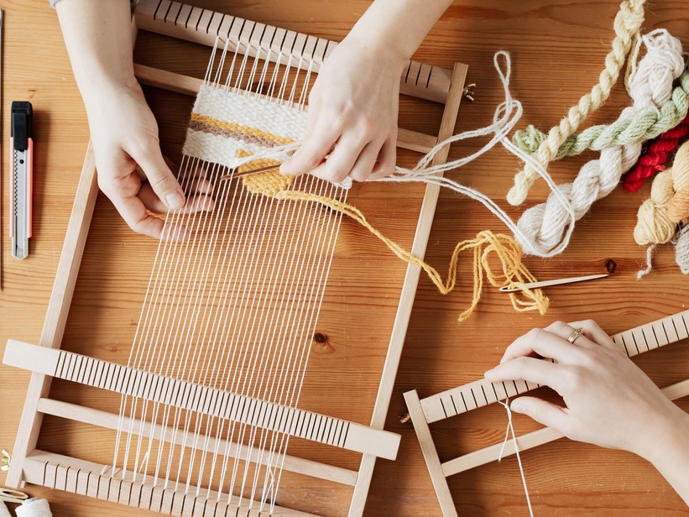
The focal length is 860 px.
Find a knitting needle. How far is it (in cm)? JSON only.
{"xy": [0, 139], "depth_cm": 75.7}
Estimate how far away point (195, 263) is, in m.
0.741
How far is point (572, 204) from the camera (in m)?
0.723
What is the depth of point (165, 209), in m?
0.728
